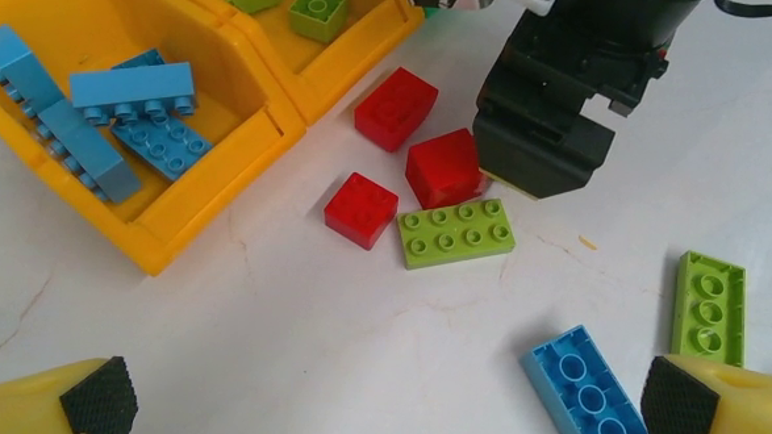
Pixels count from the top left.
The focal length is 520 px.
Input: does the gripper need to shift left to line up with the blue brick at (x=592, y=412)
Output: no
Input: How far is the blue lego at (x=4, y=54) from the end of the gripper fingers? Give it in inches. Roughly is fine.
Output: 12 inches
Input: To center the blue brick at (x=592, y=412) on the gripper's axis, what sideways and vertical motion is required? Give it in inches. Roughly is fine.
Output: right by 4 inches, down by 5 inches
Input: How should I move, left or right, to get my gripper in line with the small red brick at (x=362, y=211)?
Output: left
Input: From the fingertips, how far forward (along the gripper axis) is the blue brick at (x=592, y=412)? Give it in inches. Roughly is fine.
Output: 4 inches
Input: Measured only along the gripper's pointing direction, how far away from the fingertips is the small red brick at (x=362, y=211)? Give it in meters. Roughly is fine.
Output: 0.19 meters
